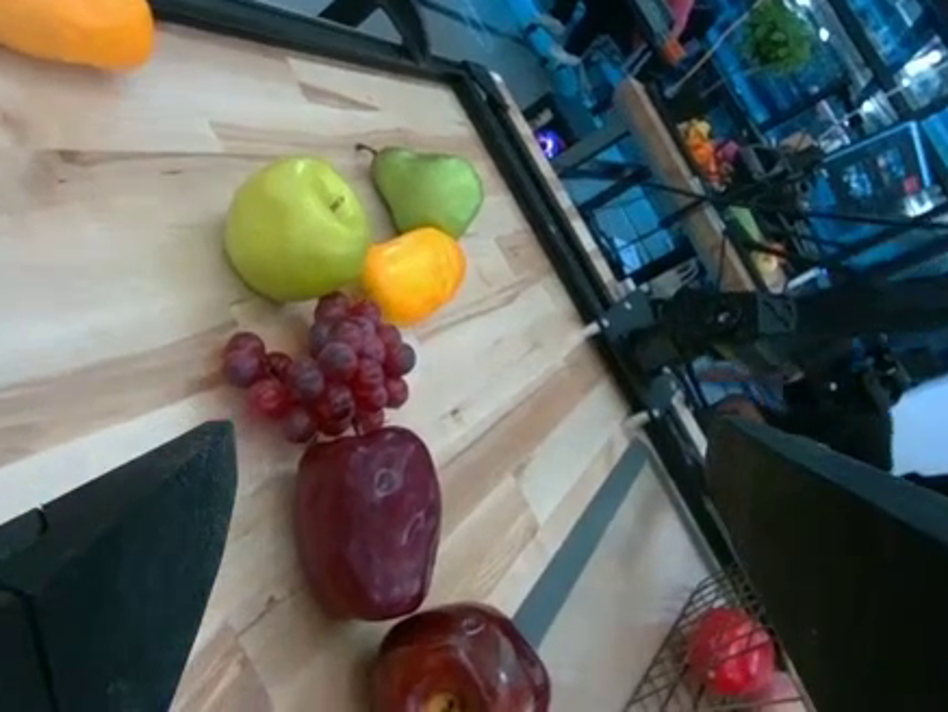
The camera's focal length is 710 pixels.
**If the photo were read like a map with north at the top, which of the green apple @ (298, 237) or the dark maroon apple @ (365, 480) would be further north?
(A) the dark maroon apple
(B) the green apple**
B

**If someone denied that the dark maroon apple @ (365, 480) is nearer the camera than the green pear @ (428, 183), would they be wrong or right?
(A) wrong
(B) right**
A

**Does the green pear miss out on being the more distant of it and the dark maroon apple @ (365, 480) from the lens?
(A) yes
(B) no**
B

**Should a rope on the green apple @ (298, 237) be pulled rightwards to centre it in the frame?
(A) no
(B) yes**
B

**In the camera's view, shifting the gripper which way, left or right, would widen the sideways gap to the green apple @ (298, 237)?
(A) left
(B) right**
B

